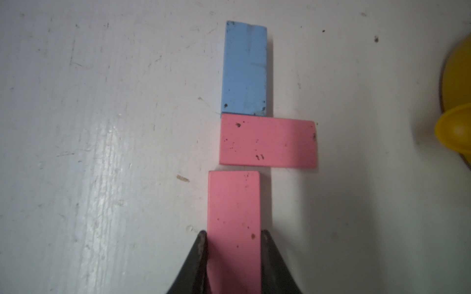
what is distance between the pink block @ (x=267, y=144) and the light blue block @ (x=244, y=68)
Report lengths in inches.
1.9 inches
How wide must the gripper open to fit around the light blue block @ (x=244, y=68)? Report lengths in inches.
1.1 inches
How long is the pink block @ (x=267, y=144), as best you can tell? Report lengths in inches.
2.4 inches
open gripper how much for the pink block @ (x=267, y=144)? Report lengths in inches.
1.1 inches
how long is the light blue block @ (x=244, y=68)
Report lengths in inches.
2.3 inches
